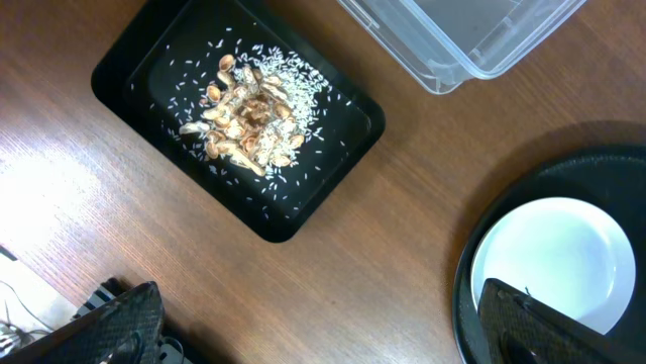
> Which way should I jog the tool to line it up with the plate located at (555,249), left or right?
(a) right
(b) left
(a)
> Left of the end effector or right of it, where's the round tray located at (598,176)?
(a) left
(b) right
(b)
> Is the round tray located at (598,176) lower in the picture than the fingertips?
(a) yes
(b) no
(b)
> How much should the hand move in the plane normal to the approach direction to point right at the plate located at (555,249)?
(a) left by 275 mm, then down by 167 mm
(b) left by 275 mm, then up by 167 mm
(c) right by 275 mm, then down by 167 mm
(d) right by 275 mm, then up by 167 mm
(c)
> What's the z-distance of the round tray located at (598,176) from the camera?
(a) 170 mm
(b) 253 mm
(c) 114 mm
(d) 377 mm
(d)
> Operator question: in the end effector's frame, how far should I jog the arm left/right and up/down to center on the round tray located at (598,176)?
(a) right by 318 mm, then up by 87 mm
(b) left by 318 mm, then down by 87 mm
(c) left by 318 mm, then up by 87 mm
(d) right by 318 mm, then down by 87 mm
(d)
